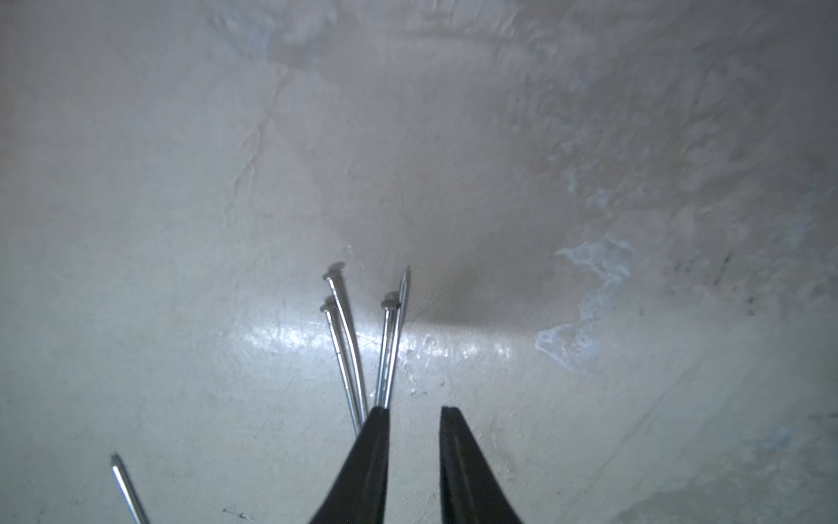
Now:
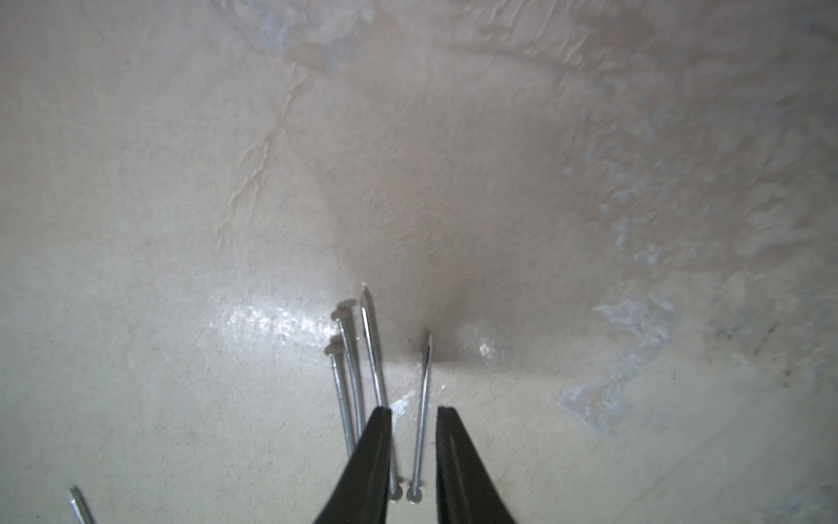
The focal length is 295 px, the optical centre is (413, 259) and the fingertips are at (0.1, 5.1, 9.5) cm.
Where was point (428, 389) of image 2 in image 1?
[414, 340]
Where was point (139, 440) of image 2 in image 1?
[168, 406]
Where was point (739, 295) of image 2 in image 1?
[690, 228]
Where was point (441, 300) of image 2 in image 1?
[417, 255]
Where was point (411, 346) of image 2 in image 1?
[396, 299]
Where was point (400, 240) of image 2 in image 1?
[377, 205]
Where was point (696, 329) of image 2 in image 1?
[655, 264]
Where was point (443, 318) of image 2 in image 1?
[421, 273]
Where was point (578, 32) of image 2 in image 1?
[509, 8]
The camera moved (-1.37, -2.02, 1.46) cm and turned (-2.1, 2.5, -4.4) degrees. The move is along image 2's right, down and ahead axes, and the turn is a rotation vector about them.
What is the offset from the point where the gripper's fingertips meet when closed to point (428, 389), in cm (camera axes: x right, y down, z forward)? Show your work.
Same point in image 1: (414, 340)
Lens distortion: small
With the camera's turn undone = (414, 340) rotated by (2.1, -2.5, 4.4) degrees = (395, 328)
Parallax in y = 328 - 389 = -61 px
Pixels from centre = 328 - 259 = 69 px
Depth = (focal length * move down - pixels from centre * move ahead) / parallax = (295 * (-2.02) - 69 * 1.46) / (-61) = (-595.9 - 100.74) / (-61) = -696.64 / (-61) = 11.4 cm
Right of the camera ~ 0.6 cm
Down from the camera ~ 4.7 cm
From the fingertips = (right, down, depth) - fingertips = (0.6, 4.7, 11.4) - (0.1, 5.1, 9.5) = (0.5, -0.4, 1.9) cm
Between the fingers? no
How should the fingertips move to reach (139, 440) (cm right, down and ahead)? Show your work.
Same point in image 1: (168, 406)
Lens distortion: small
With the camera's turn undone = (168, 406) rotated by (2.1, -2.5, 4.4) degrees = (139, 378)
Parallax in y = 378 - 440 = -62 px
Pixels from centre = 378 - 259 = 119 px
Depth = (focal length * move down - pixels from centre * move ahead) / parallax = (295 * (-2.02) - 119 * 1.46) / (-62) = (-595.9 - 173.74) / (-62) = -769.64 / (-62) = 12.4 cm
Right of the camera ~ -11.6 cm
Down from the camera ~ 7.1 cm
From the fingertips = (right, down, depth) - fingertips = (-11.6, 7.1, 12.4) - (0.1, 5.1, 9.5) = (-11.7, 2.0, 2.9) cm
Between the fingers? no
